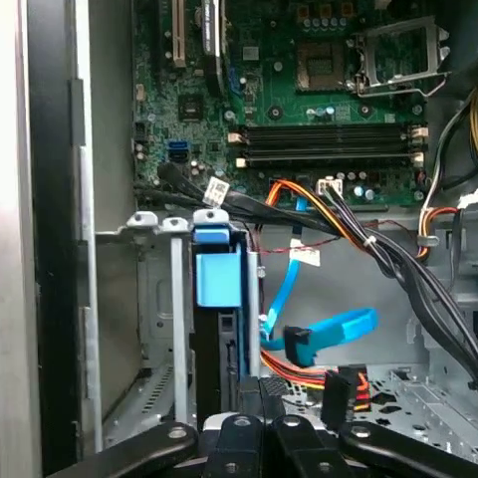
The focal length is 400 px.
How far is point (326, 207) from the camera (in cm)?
27.9
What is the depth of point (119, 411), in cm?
24.9
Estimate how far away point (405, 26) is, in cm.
30.9
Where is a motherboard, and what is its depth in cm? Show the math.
Position in the image: (253, 95)
Opposite edges: (134, 104), (424, 104)
Span in the image = 424 - 134 = 290 px
Real span ~ 24.3 cm
Depth = focal length * real span / span in the image = 400 * 24.3 / 290 = 33.5 cm
